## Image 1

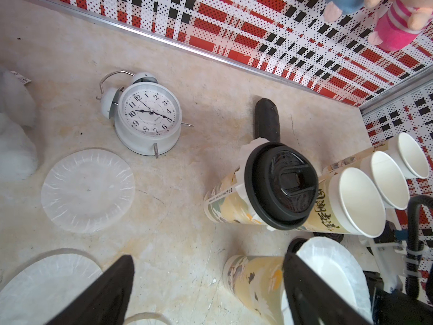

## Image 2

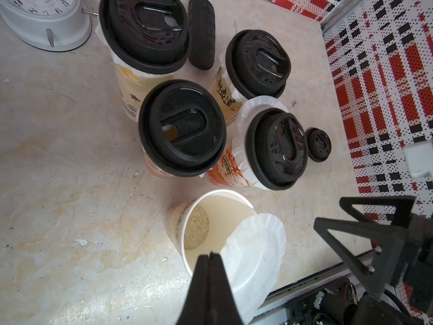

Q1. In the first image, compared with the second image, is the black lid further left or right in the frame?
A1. right

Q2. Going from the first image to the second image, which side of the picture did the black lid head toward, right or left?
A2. left

